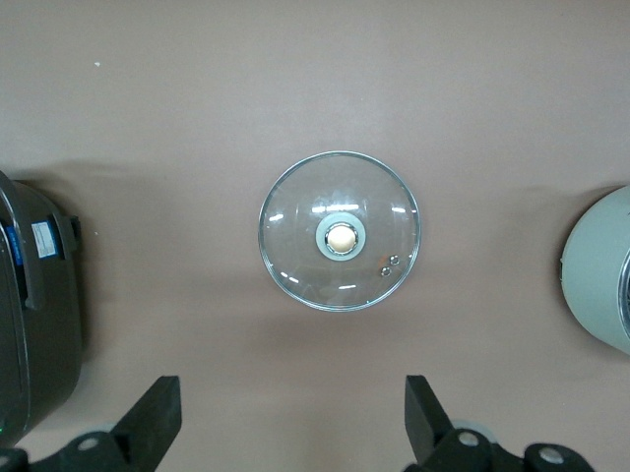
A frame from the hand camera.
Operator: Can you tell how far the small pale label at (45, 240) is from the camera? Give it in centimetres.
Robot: 47.6 cm.
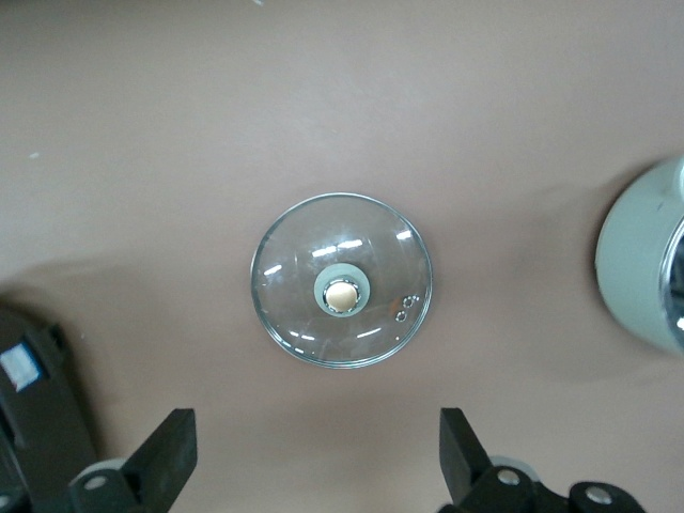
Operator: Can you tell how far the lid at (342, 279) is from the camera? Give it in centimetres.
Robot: 51.4 cm.
